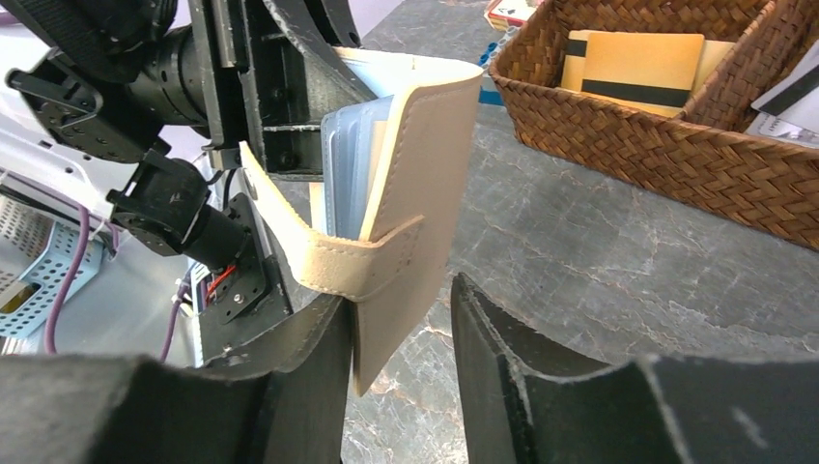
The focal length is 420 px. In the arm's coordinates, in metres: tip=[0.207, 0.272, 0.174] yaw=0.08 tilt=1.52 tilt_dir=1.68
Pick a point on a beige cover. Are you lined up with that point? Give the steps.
Beige cover: at (384, 270)
Spot straight below the gripper: (403, 280)
Gap right in the picture ~ 0.009 m (measured parallel to the ground, though from here the point appears left of the landing spot)
Gap up in the picture ~ -0.011 m (measured parallel to the ground, though from here the point appears above the landing spot)
Picture right, in the arm's axes = (cos(yaw), sin(yaw)) = (cos(0.08), sin(0.08)) = (0.997, 0.080)
Picture up, in the arm's axes = (-sin(yaw), cos(yaw)) = (-0.080, 0.997)
Move = gap right * picture right + gap up * picture up = 0.009 * (0.997, 0.080) + (-0.011) * (-0.080, 0.997) = (0.010, -0.010) m
Target = tip + move = (0.207, 0.272) + (0.010, -0.010) = (0.217, 0.262) m
Distance to move = sqrt(0.010**2 + (-0.010)**2) = 0.014 m
Lined up (within 0.02 m)? 0.014 < 0.02, so yes
